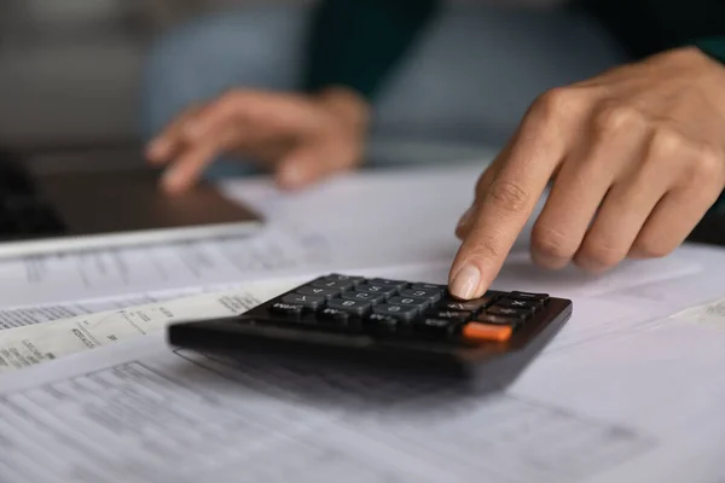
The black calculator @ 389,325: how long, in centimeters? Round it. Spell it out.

thirteen centimetres

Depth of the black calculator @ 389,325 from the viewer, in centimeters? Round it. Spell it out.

forty-six centimetres

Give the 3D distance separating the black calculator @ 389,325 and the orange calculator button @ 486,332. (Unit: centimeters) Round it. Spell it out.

three centimetres

